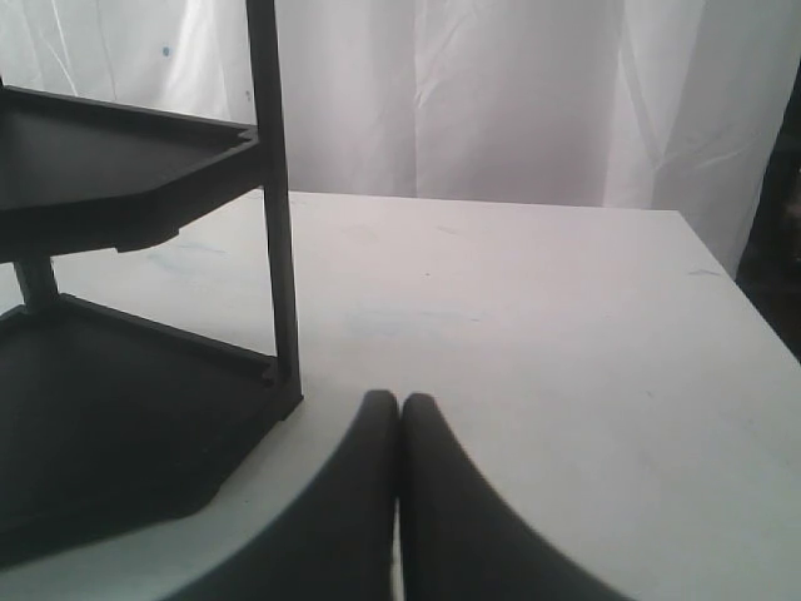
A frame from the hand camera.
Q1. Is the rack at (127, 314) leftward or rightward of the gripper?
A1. left

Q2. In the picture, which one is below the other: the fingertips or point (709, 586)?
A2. point (709, 586)

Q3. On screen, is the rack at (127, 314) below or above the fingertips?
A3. above

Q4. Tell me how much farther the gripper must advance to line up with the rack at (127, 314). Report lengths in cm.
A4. 32.1 cm

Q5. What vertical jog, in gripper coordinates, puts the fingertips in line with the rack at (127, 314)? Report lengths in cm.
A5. down: 11.6 cm

